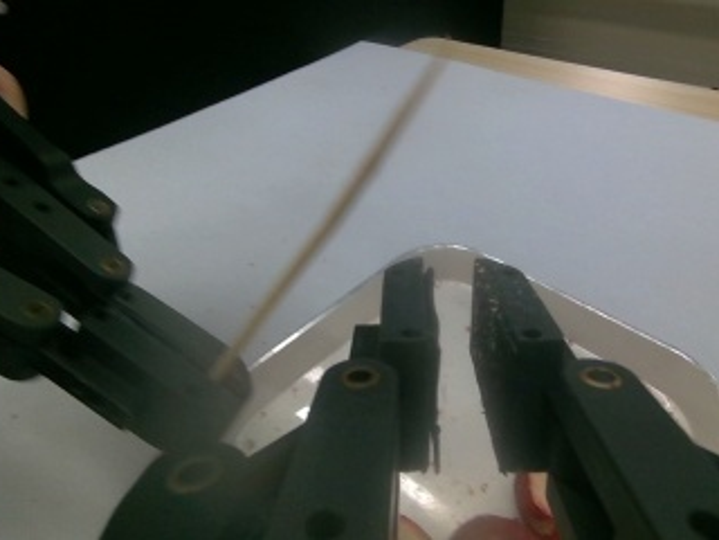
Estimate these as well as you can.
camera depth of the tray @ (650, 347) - 17.5 centimetres
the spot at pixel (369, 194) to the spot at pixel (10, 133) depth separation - 18.6 centimetres
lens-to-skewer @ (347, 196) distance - 32.2 centimetres
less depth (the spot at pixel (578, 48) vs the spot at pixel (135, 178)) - The spot at pixel (135, 178)
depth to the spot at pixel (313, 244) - 29.0 centimetres
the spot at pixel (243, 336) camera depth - 24.4 centimetres
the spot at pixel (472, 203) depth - 29.3 centimetres
